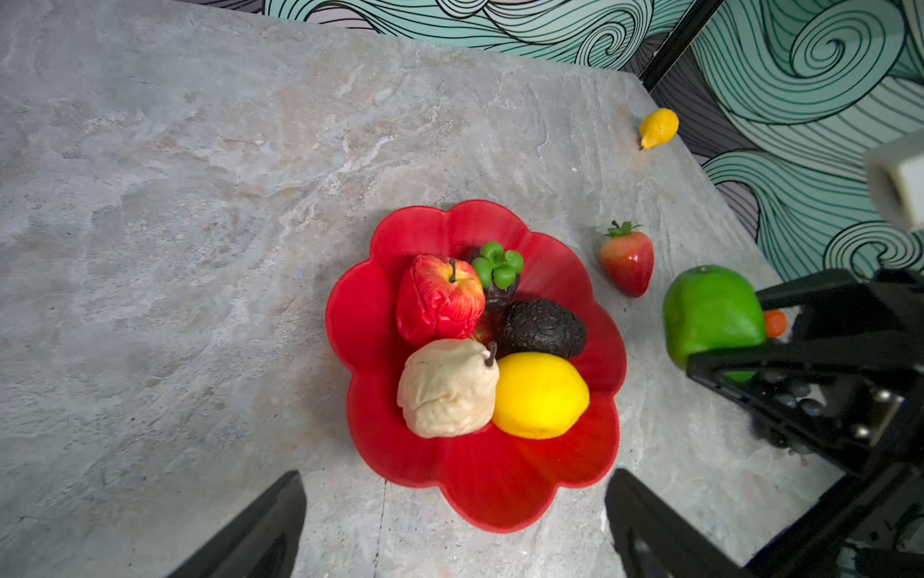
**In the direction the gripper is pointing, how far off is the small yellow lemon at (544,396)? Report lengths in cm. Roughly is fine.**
About 12 cm.

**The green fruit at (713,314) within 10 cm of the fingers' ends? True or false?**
False.

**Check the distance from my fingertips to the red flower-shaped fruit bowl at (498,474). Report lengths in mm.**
About 170 mm.

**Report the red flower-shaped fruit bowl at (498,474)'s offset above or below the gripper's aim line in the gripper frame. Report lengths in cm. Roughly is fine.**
Down: 13 cm.

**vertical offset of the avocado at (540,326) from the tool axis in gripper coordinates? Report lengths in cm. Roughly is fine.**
Down: 6 cm.

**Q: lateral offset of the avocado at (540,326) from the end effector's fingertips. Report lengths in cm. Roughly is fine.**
Right: 8 cm.

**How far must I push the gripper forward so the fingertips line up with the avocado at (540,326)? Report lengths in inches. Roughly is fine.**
About 7 in.

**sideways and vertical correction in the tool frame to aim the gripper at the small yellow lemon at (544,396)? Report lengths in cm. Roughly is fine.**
Right: 7 cm, down: 8 cm.

